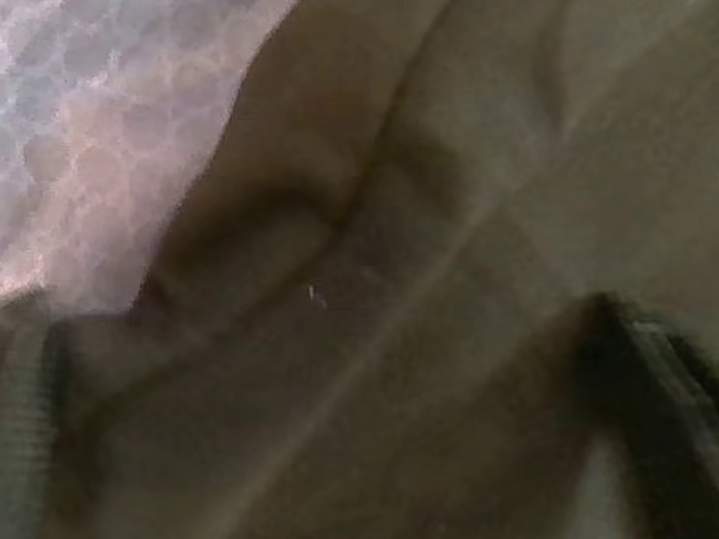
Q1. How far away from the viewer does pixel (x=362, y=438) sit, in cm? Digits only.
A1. 12.5

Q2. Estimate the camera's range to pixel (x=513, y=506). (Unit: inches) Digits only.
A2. 5.2

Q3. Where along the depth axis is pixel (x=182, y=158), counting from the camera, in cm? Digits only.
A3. 11.5

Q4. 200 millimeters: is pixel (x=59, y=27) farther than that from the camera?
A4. No

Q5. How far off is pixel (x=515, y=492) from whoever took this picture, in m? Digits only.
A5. 0.133

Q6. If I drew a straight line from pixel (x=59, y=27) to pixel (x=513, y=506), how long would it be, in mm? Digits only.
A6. 91

